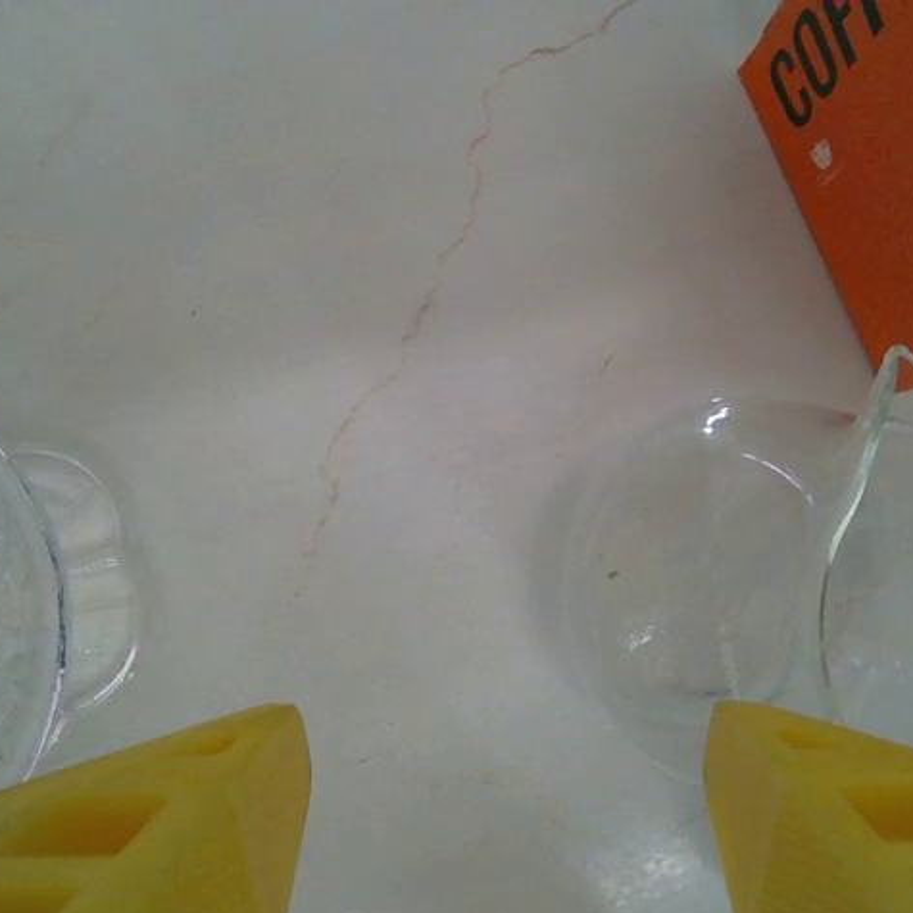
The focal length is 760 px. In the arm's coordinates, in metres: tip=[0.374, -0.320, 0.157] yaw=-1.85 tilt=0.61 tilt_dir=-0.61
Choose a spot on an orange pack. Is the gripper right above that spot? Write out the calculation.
Orange pack: pixel (879, 193)
Spot straight below the gripper: (406, 632)
Gap right in the picture ≈ 0.133 m
Gap up in the picture ≈ 0.127 m
Picture right, in the arm's axes = (cos(yaw), sin(yaw)) = (cos(-1.85), sin(-1.85)) = (-0.276, -0.961)
Picture up, in the arm's axes = (-sin(yaw), cos(yaw)) = (0.961, -0.276)
Move = gap right × picture right + gap up × picture up = 0.133 × (-0.276, -0.961) + 0.127 × (0.961, -0.276) = (0.085, -0.163) m
Goal = tip + move = (0.374, -0.320) + (0.085, -0.163) = (0.459, -0.483) m
Distance to move = √(0.085² + (-0.163)²) = 0.184 m
Lined up (within 0.02 m)? 0.184 ≥ 0.02, so no
